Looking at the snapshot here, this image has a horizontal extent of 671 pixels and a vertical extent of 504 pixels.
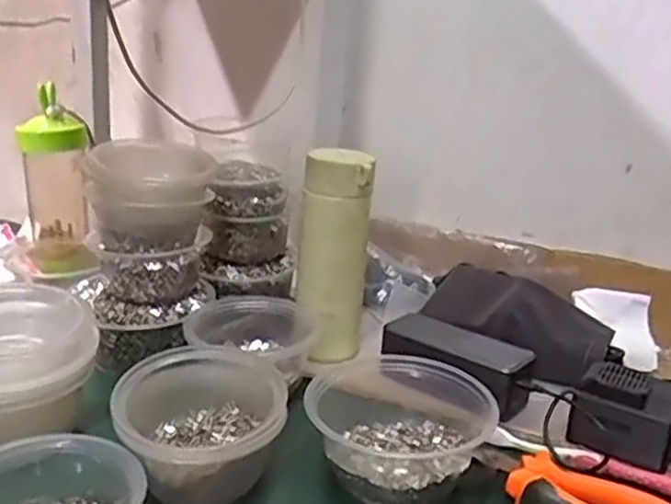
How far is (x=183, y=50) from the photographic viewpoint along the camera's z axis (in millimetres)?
885

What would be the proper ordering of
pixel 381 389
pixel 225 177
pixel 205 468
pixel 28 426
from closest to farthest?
pixel 205 468 < pixel 28 426 < pixel 381 389 < pixel 225 177

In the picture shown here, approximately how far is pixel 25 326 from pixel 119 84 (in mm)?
459

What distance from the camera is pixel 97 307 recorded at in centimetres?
62.3

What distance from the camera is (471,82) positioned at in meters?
0.706

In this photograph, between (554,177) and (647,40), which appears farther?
(554,177)

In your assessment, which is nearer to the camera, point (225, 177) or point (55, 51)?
point (225, 177)

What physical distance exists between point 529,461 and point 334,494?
0.142 meters

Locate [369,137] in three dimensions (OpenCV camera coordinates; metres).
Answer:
(0.043, -0.143, 0.889)

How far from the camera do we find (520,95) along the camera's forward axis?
665mm

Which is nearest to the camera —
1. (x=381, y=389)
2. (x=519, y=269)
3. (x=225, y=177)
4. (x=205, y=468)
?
(x=205, y=468)

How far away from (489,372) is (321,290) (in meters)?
0.173

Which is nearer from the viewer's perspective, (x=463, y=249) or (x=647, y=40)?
(x=647, y=40)

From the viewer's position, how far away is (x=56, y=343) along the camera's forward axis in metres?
0.545

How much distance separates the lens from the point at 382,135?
0.873 meters

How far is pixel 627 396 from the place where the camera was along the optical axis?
53.4 cm

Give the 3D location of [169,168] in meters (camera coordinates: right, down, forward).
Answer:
(-0.148, -0.074, 0.634)

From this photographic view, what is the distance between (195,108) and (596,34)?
0.520 meters

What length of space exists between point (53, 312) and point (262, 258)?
233 mm

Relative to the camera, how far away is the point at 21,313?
1.825 feet

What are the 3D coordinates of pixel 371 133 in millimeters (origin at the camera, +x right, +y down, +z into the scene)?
(45, -147, 880)

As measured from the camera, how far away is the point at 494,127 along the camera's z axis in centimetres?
71.8

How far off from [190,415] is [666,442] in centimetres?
35.5
